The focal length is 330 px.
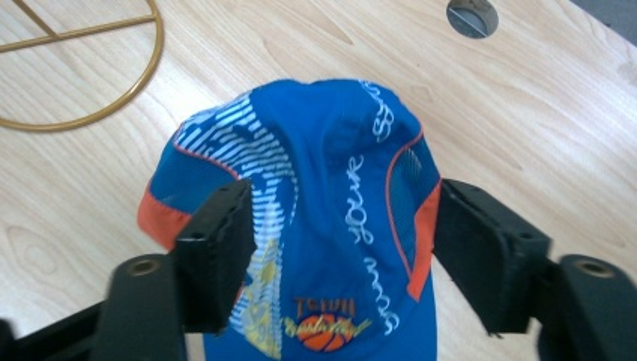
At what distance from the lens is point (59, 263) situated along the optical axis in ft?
0.72

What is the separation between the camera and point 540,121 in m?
0.28

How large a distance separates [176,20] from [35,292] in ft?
0.75

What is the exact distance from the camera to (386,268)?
0.17m

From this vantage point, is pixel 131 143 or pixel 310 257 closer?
pixel 310 257

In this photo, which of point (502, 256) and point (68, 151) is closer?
point (502, 256)

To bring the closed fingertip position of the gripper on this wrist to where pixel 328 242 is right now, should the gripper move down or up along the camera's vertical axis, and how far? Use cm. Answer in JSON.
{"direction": "down", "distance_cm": 2.3}

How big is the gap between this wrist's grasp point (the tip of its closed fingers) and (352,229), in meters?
0.06

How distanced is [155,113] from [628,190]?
0.39 meters

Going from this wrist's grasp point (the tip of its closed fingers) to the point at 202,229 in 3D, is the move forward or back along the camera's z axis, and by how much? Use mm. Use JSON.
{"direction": "back", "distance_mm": 40}

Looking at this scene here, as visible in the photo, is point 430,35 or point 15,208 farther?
point 430,35

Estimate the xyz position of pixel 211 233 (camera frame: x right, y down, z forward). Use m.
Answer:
(-0.023, 0.012, 0.071)

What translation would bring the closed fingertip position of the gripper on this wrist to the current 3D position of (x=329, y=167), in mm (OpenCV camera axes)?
(-3, -13, 50)

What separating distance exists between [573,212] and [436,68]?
0.16m

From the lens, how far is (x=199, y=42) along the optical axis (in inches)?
10.65

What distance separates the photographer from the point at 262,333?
0.599ft

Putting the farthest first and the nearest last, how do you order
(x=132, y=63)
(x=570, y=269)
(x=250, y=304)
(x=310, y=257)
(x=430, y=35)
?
(x=430, y=35) > (x=132, y=63) > (x=250, y=304) > (x=310, y=257) > (x=570, y=269)

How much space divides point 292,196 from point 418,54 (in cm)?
20.0

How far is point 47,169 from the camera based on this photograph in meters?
0.23

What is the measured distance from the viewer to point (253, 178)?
0.17 m

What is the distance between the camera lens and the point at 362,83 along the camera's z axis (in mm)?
173

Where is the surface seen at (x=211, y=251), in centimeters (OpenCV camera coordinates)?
(-2.3, 1.5, 7.0)

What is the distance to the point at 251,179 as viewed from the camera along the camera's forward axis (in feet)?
0.57

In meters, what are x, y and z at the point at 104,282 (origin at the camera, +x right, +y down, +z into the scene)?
(-0.144, 0.069, 0.219)

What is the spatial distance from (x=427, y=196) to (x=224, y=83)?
17.9 centimetres

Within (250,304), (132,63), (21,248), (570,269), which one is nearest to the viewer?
(570,269)

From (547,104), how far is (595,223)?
106mm
